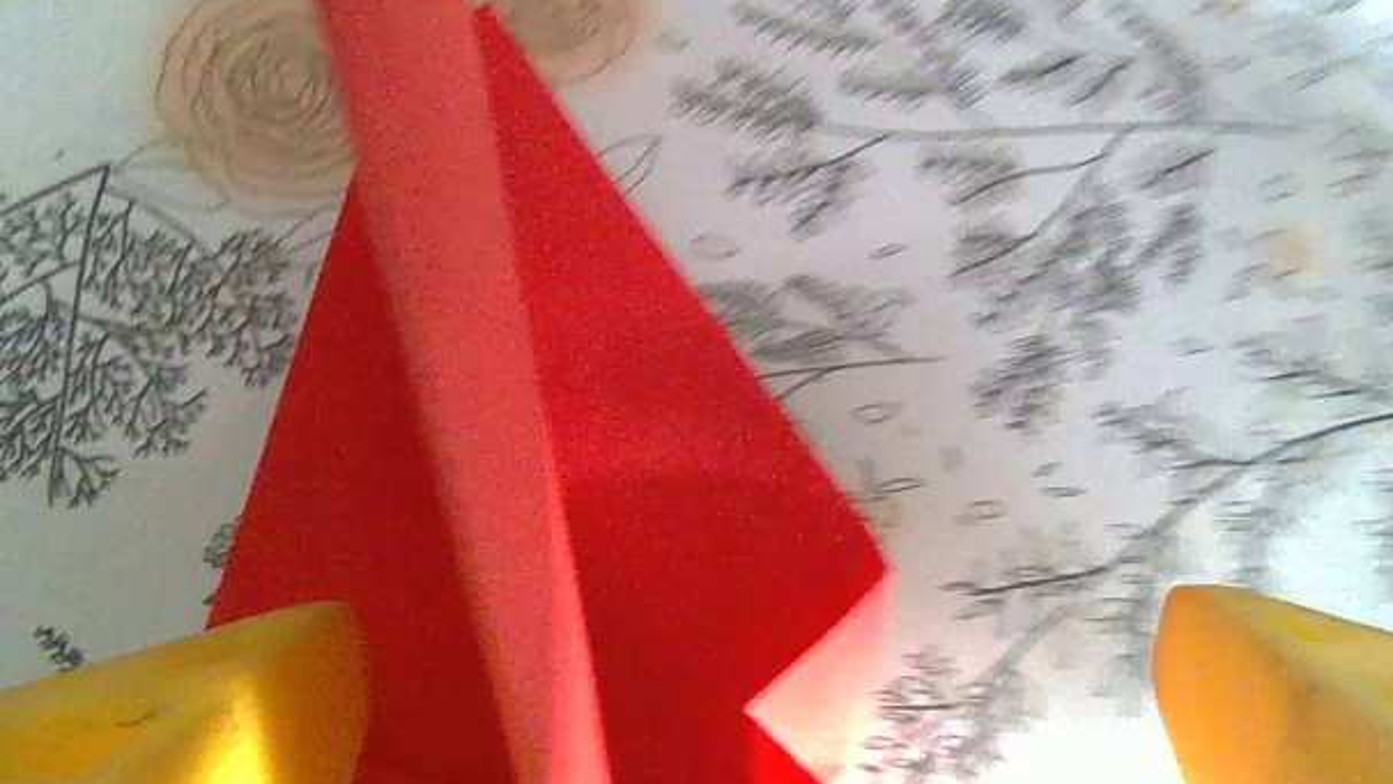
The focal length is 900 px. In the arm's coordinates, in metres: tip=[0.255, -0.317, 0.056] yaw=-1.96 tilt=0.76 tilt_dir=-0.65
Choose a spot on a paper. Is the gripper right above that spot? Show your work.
Paper: pixel (667, 520)
Spot straight below the gripper: (697, 622)
Offset right in the picture: about -0.005 m
Offset up in the picture: about 0.014 m
Picture right, in the arm's axes = (cos(yaw), sin(yaw)) = (cos(-1.96), sin(-1.96)) = (-0.379, -0.925)
Picture up, in the arm's axes = (-sin(yaw), cos(yaw)) = (0.925, -0.379)
Move = offset right * picture right + offset up * picture up = -0.005 * (-0.379, -0.925) + 0.014 * (0.925, -0.379) = (0.015, -0.001) m
Target = tip + move = (0.255, -0.317) + (0.015, -0.001) = (0.270, -0.318) m
Length of the move = sqrt(0.015^2 + (-0.001)^2) = 0.015 m
Lined up (within 0.02 m)? 0.015 < 0.02, so yes
